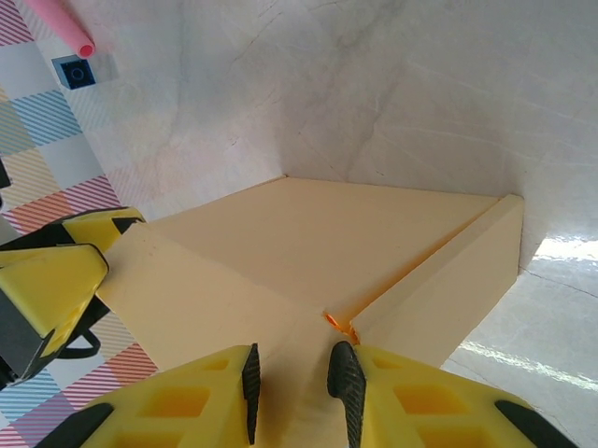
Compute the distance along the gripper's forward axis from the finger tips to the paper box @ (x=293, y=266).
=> 4.1 centimetres
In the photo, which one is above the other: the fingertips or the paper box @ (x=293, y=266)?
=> the paper box @ (x=293, y=266)
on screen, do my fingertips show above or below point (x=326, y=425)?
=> above
